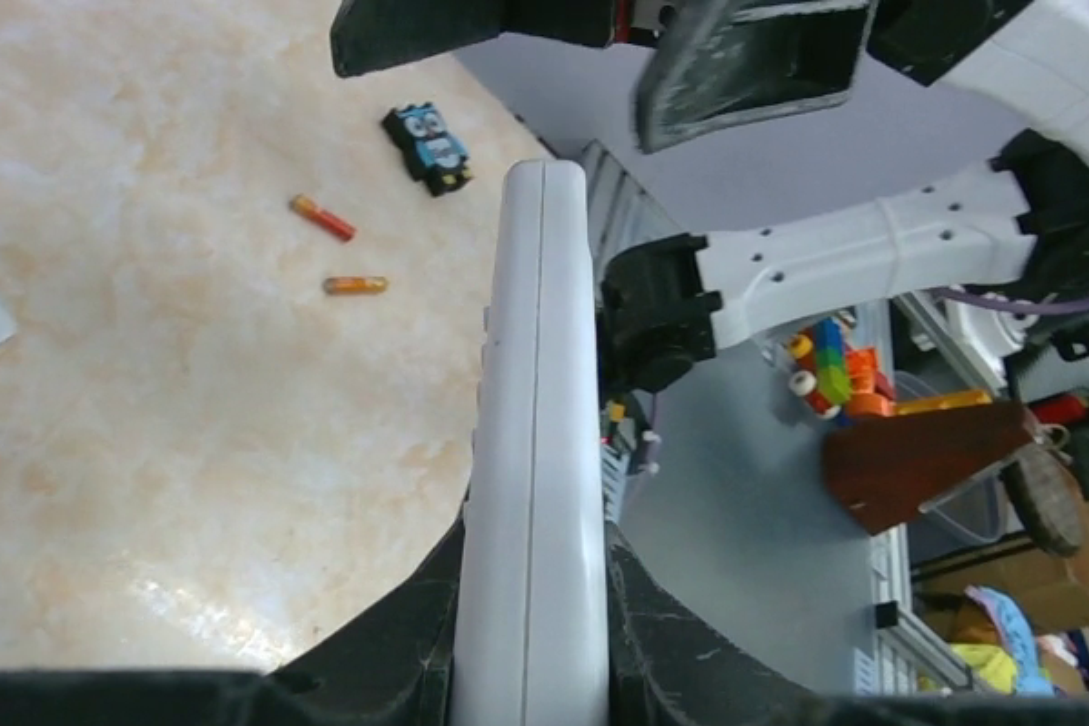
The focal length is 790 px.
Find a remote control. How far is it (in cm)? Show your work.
Pixel: (429, 150)
Edges: (407, 105), (452, 190)
Span in the image = √((452 - 407)² + (190 - 105)²) = 96 px
True span ≈ 7.3 cm
Distance from the camera = focal length × true span / span in the image = 790 × 7.3 / 96 = 60.1 cm
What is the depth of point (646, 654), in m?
0.090
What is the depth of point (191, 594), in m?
0.381
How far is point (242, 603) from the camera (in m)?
0.397
